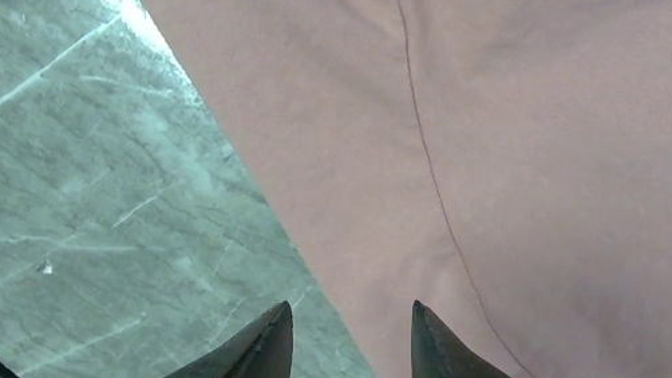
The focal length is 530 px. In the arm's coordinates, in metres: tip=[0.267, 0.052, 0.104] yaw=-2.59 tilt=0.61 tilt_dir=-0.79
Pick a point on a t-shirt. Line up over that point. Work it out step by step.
T-shirt: at (520, 133)
Going straight down, the gripper lands at: (392, 235)
Error right in the picture ≈ 0.053 m
Error up in the picture ≈ 0.046 m
Picture right, in the arm's axes = (cos(yaw), sin(yaw)) = (cos(-2.59), sin(-2.59)) = (-0.852, -0.524)
Picture up, in the arm's axes = (-sin(yaw), cos(yaw)) = (0.524, -0.852)
Move = error right · picture right + error up · picture up = 0.053 · (-0.852, -0.524) + 0.046 · (0.524, -0.852) = (-0.021, -0.067) m
New position = tip + move = (0.267, 0.052) + (-0.021, -0.067) = (0.246, -0.015) m
Distance to move = √((-0.021)² + (-0.067)²) = 0.070 m
Lined up before moving (within 0.02 m)? 0.070 ≥ 0.02, so no
